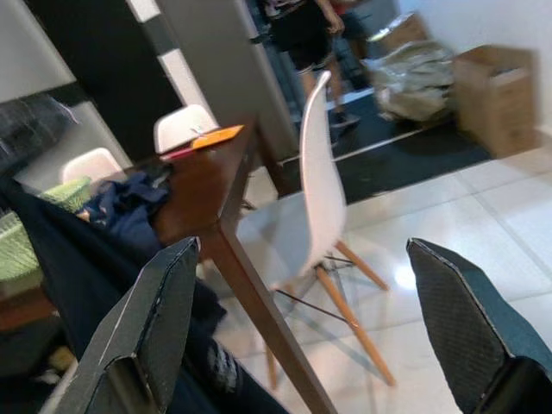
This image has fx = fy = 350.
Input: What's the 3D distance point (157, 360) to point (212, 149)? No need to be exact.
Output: The distance from point (157, 360) to point (212, 149) is 93 cm.
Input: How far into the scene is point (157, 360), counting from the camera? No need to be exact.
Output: Looking through the camera, point (157, 360) is about 7 cm away.
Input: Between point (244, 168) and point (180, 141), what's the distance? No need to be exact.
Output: As the crow flies, point (244, 168) to point (180, 141) is 64 cm.
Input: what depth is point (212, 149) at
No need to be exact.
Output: The z-distance from the camera to point (212, 149) is 98 cm.
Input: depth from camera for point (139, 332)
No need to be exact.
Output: Point (139, 332) sits 7 cm from the camera.
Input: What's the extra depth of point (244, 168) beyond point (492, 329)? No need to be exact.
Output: Compared with point (492, 329), point (244, 168) is farther from the lens by 75 cm.
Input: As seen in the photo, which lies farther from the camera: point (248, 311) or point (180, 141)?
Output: Of point (248, 311) and point (180, 141), the one farther from the camera is point (180, 141).
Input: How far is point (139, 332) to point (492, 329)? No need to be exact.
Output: The vector from point (139, 332) to point (492, 329) has a length of 7 cm.
